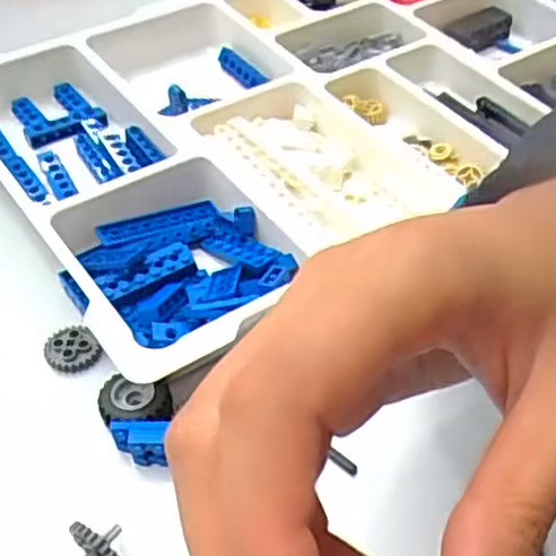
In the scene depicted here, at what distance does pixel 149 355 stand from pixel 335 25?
11.26 inches

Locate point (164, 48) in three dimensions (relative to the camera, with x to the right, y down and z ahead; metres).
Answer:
(-0.071, -0.143, 0.506)

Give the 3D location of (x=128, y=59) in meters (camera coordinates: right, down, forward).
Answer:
(-0.091, -0.132, 0.490)

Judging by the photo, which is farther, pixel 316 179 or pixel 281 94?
pixel 281 94

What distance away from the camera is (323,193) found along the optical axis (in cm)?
40.5

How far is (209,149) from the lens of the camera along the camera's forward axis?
0.403 m

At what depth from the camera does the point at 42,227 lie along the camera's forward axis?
1.195ft

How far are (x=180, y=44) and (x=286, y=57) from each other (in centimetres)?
8.1

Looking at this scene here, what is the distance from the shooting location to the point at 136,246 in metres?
0.374

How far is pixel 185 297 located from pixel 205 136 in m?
0.101

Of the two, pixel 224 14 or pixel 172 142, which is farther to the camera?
pixel 224 14

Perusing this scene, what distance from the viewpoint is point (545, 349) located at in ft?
0.501

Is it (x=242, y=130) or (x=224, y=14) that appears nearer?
(x=242, y=130)

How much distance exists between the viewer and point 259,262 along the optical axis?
0.364 meters

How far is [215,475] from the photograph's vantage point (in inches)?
4.93

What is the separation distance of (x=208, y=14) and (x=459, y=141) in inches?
7.51

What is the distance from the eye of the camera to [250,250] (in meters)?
0.369

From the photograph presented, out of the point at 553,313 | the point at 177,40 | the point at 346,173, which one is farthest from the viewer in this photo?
the point at 177,40

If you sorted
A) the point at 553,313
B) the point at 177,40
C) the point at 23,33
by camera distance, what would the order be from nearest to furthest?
1. the point at 553,313
2. the point at 177,40
3. the point at 23,33

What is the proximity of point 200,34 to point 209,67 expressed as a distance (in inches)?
0.90

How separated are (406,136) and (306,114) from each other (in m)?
0.059

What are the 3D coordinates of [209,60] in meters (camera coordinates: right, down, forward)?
(-0.043, -0.139, 0.517)

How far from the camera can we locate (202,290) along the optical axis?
36.2cm
